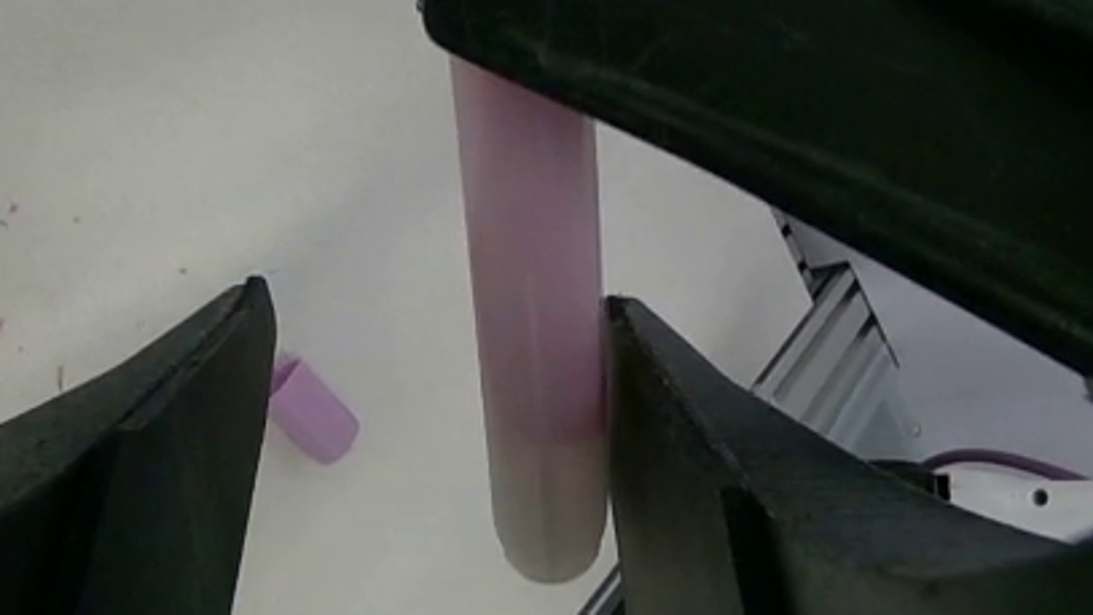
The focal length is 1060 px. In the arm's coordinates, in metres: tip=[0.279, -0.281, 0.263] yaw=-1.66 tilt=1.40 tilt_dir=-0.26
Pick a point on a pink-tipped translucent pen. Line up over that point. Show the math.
Pink-tipped translucent pen: pixel (530, 181)
Where the gripper would land: (435, 314)
Error right in the image ≈ -0.020 m, ignoring height (the point only appears right of the landing spot because of the viewpoint)
Error up in the image ≈ 0.000 m
Image right, in the arm's axes = (cos(yaw), sin(yaw)) = (cos(-1.66), sin(-1.66)) = (-0.089, -0.996)
Image up, in the arm's axes = (-sin(yaw), cos(yaw)) = (0.996, -0.089)
Move = error right × image right + error up × image up = -0.020 × (-0.089, -0.996) + 0.000 × (0.996, -0.089) = (0.002, 0.020) m
Goal = tip + move = (0.279, -0.281) + (0.002, 0.020) = (0.281, -0.261) m
Distance to move = √(0.002² + 0.020²) = 0.02010 m
Lined up before moving (within 0.02 m)? 0.02010 ≥ 0.02, so no
